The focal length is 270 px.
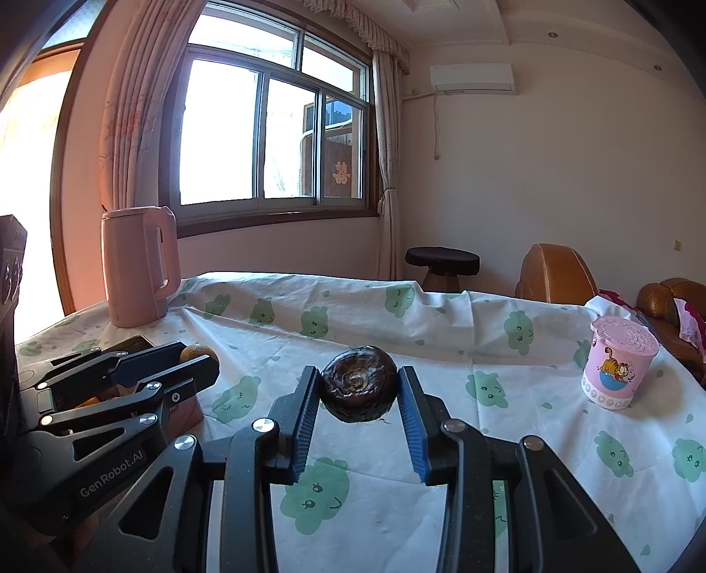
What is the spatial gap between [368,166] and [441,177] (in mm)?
669

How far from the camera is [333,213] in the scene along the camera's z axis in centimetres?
186.8

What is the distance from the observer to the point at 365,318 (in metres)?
0.370

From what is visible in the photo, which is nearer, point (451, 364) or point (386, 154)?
point (451, 364)

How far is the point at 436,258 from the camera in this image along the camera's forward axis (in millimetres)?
1884

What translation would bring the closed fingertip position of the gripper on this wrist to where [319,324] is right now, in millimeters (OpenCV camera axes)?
(-53, -7, 252)

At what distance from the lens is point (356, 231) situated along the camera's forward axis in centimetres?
212.8

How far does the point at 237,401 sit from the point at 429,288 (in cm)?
195.2

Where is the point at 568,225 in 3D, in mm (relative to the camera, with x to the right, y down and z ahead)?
(1755, -643, 1654)

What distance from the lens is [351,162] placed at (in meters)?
2.112

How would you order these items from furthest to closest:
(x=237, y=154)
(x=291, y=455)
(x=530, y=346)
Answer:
1. (x=237, y=154)
2. (x=530, y=346)
3. (x=291, y=455)

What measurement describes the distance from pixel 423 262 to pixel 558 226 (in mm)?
1244

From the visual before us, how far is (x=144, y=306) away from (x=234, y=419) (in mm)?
340

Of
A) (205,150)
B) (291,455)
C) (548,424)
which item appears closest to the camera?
(291,455)

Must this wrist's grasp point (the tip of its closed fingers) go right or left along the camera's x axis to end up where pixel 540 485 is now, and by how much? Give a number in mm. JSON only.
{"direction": "right", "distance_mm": 47}

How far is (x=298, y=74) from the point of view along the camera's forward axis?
1.292 meters

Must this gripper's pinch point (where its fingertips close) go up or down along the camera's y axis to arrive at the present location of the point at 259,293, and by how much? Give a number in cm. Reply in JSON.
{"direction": "up", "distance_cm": 5.4}

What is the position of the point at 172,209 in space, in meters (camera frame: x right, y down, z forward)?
(-0.852, -0.438, 0.993)

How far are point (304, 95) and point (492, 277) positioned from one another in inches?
83.73

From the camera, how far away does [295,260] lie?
5.478ft

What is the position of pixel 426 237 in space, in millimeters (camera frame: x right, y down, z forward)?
(655, -616, 2418)

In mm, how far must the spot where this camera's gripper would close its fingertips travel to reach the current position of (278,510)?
115

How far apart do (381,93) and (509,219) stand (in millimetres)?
1537

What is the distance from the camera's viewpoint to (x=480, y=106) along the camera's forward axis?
1.751m

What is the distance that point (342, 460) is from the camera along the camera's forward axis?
0.184 meters

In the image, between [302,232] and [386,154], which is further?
[386,154]

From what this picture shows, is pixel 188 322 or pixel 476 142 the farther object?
pixel 476 142
